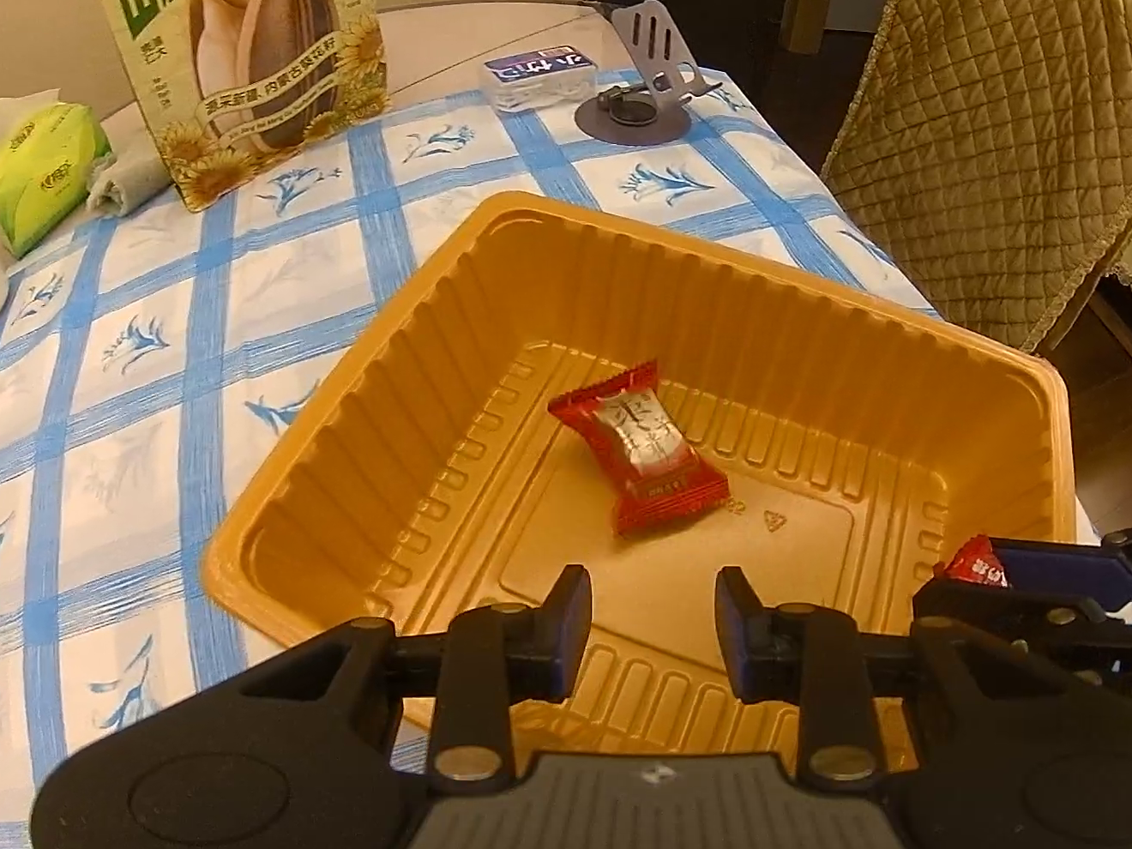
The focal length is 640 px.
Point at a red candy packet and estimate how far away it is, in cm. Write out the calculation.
Pixel: (661, 479)
Endpoints: (602, 382), (678, 517)
Apparent span = sqrt((678 - 602)^2 + (517 - 382)^2) = 155 px
Actual span ≈ 6.1 cm
Depth = focal length * actual span / apparent span = 640 * 6.1 / 155 = 25.2 cm
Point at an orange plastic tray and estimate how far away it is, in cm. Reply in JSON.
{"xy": [870, 433], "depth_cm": 28.2}
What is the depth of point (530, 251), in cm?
27.8
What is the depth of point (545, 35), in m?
0.54
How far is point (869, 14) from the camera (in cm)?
253.0
